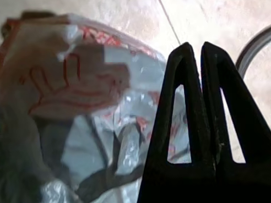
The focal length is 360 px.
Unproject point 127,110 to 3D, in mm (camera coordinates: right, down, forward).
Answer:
(-10, 11, 481)

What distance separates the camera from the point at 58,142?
505mm

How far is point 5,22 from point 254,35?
0.466m

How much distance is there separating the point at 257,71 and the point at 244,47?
5.5cm

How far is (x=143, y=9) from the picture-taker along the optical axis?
65.7 centimetres

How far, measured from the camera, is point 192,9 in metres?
0.664

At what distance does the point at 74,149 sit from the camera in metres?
0.513

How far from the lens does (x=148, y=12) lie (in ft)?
2.161

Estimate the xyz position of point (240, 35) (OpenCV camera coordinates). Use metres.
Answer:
(0.206, -0.130, 0.680)

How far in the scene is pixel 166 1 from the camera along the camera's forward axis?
2.159ft

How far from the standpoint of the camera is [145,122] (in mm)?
489

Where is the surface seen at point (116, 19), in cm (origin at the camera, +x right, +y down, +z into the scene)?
(-3.4, -15.4, 65.6)

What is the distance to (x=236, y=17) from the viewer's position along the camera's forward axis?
674 millimetres

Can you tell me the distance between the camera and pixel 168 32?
667 mm
